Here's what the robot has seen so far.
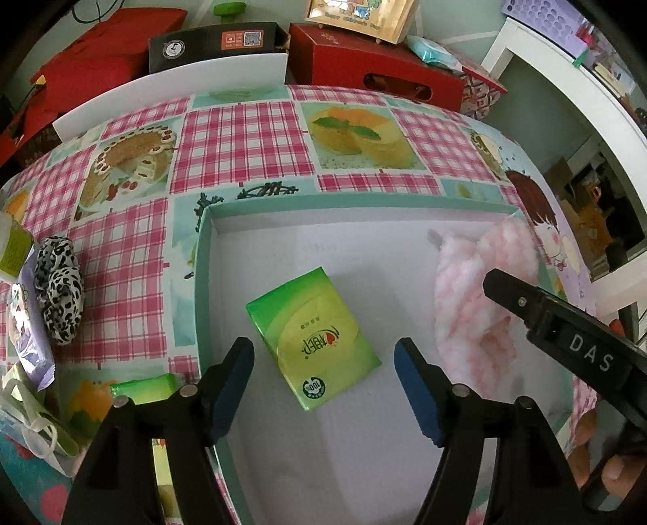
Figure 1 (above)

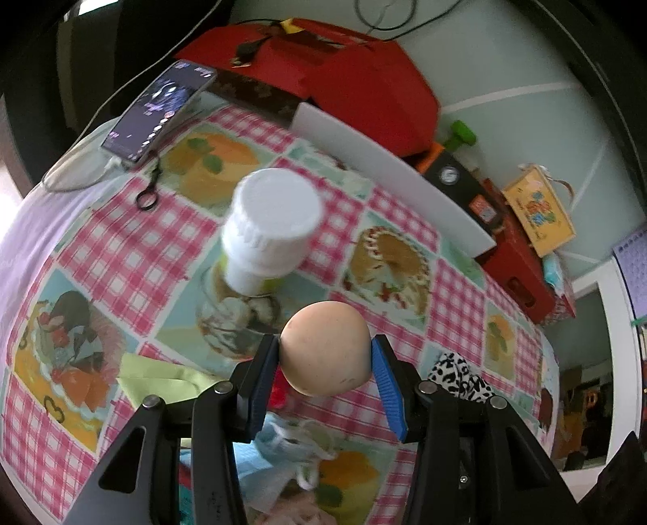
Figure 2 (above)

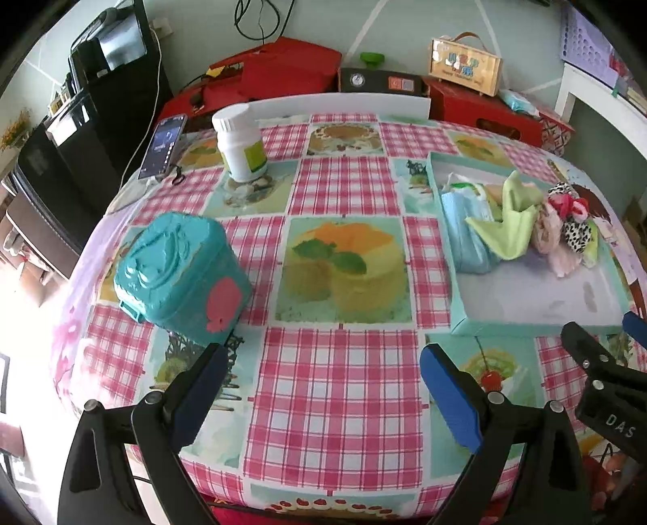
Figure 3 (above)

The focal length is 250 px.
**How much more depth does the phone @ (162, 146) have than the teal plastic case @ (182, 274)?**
23.1 centimeters

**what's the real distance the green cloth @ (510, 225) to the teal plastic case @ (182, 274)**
24.3 centimeters

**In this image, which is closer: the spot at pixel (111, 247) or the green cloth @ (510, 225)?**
the green cloth @ (510, 225)

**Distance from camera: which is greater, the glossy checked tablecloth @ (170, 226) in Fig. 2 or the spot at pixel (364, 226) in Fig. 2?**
the spot at pixel (364, 226) in Fig. 2

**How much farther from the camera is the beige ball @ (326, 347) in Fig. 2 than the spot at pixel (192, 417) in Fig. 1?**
4.9 centimeters

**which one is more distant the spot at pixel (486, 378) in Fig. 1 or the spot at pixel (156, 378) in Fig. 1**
the spot at pixel (486, 378) in Fig. 1

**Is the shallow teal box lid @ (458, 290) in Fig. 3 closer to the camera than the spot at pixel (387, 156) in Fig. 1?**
yep

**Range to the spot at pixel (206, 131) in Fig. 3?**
42.8 centimeters

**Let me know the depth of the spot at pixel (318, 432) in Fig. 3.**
14.7 centimeters

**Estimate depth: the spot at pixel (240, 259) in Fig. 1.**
15.4 centimeters

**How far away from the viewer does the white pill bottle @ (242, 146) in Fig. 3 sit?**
25.8 centimeters

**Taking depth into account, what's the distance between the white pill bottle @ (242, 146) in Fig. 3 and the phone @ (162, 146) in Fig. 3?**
25.4 centimeters

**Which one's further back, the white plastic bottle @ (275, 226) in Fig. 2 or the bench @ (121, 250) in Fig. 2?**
the bench

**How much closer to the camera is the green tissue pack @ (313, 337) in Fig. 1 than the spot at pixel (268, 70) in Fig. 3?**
25.8 centimeters

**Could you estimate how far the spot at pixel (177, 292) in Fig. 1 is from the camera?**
14.1 centimeters

